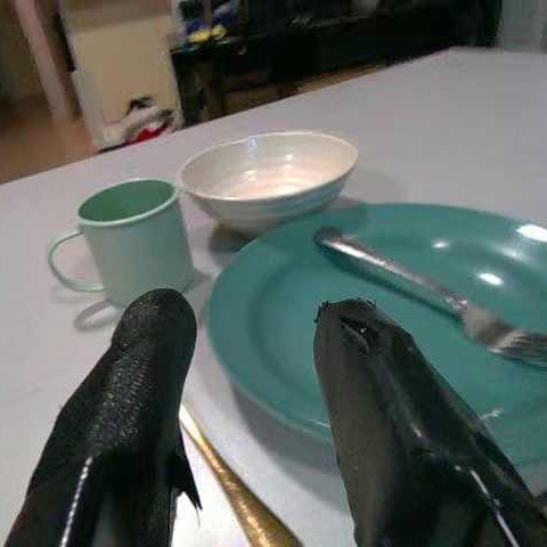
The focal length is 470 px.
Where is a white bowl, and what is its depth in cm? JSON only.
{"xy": [255, 182], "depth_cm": 45.7}
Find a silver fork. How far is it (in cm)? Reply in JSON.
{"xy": [509, 341], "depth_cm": 25.3}
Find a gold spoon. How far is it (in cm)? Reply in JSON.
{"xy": [263, 529], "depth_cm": 20.3}
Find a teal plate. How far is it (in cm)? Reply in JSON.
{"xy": [506, 262], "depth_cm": 29.6}
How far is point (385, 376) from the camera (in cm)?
6.9
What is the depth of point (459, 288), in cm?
30.0
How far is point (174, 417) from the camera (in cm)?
7.1
